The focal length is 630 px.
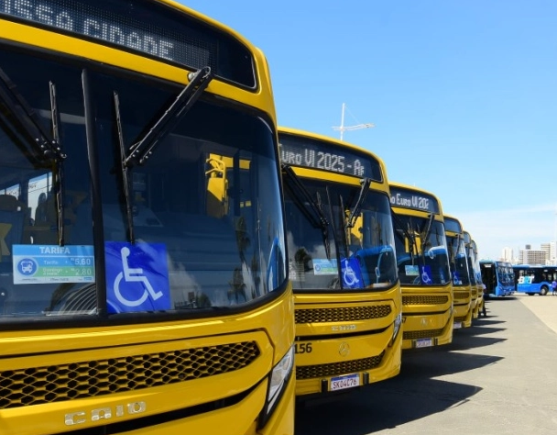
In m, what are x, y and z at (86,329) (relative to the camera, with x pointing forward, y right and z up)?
(2.57, -0.79, -0.47)

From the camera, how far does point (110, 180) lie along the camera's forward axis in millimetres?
2882

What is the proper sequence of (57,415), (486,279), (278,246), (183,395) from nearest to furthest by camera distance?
(57,415)
(183,395)
(278,246)
(486,279)

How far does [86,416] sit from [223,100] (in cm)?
189

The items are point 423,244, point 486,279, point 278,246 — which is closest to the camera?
point 278,246

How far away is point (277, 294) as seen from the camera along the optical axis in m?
3.59

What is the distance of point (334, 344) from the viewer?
6.22m

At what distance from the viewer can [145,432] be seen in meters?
2.68

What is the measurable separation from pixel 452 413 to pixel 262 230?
505 centimetres

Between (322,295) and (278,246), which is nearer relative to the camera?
(278,246)

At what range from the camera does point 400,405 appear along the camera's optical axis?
815 centimetres

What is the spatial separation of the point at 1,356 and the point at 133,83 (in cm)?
147

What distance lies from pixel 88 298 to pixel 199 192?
991mm

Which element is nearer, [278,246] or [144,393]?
[144,393]

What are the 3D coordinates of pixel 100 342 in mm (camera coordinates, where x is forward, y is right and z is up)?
(2582, -741, -522)

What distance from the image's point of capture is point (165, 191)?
3.18m

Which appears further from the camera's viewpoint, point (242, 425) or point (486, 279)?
point (486, 279)

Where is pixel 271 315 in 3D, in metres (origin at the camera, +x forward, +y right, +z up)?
(3.43, -0.04, -0.54)

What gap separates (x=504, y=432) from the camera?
21.7ft

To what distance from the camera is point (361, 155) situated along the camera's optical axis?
7.55 m

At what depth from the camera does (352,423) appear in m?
7.11

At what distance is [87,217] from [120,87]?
2.29ft

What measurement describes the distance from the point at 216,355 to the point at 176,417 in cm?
36
